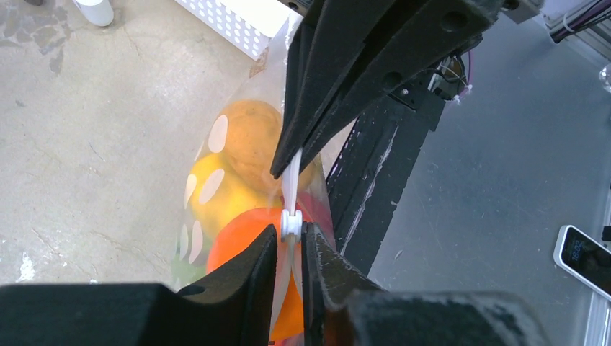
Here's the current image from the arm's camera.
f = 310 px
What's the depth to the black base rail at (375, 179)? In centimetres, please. 46.2 centimetres
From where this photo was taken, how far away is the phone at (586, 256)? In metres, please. 0.534 metres
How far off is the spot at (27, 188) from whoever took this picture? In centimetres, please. 34.7 centimetres
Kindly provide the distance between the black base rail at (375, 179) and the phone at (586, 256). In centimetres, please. 41.4 centimetres
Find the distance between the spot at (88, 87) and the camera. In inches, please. 15.2 inches
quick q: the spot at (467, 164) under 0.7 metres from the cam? Yes
